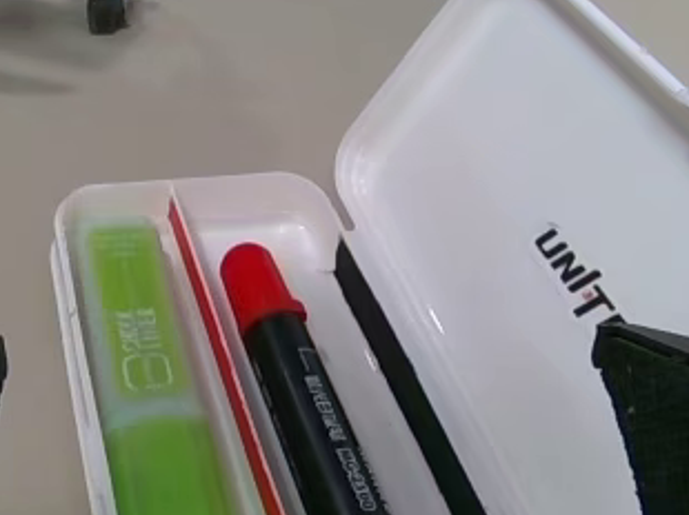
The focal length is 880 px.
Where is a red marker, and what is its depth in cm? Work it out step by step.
Pixel: (323, 447)
Endpoints: (293, 469), (356, 444)
Apparent span = √((356 - 293)² + (469 - 444)²) = 68 px
True span ≈ 1.7 cm
Distance = focal length × true span / apparent span = 880 × 1.7 / 68 = 22.0 cm
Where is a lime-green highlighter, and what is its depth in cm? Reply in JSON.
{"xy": [156, 394], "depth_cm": 22.2}
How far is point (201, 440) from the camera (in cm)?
21.6
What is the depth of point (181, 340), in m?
0.24
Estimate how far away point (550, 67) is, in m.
0.23
